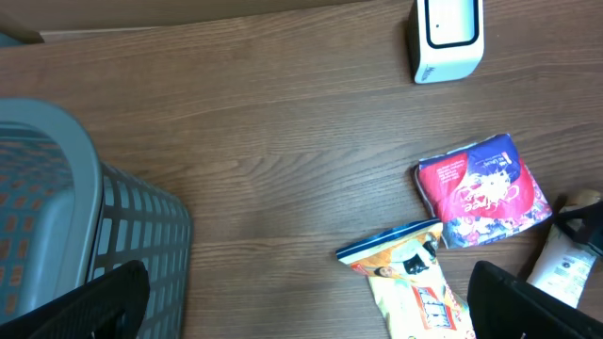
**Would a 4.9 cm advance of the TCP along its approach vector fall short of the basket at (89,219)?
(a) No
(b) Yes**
(b) Yes

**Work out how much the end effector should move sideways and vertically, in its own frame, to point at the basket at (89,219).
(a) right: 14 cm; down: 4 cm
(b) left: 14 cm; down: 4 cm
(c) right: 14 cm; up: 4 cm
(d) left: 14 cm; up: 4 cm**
(b) left: 14 cm; down: 4 cm

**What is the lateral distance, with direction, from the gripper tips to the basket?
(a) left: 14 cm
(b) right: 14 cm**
(a) left: 14 cm

